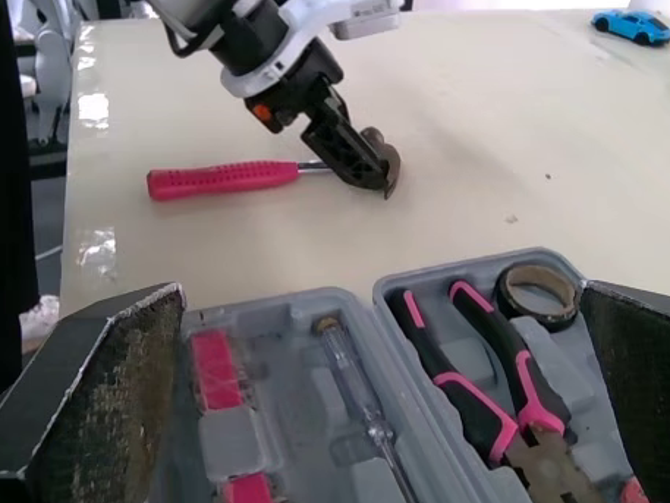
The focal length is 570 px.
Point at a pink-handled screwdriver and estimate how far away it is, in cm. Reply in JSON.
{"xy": [170, 185], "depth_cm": 37.9}
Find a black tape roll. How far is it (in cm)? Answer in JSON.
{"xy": [519, 274], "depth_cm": 31.1}
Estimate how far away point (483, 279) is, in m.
0.31
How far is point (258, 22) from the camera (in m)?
0.32
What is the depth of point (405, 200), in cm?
38.9
